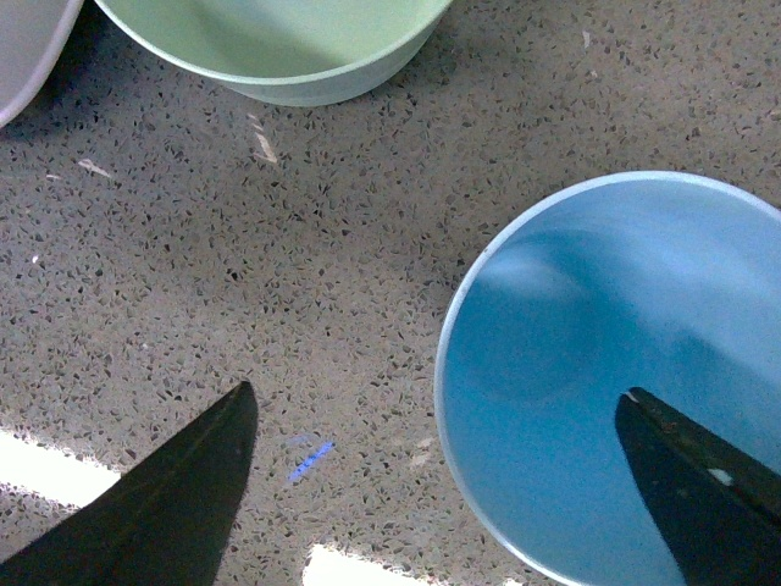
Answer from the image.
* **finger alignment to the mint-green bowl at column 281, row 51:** 4.7 cm to the left, 6.0 cm up
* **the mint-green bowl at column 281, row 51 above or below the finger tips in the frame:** above
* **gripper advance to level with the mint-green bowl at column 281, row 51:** 11.3 cm
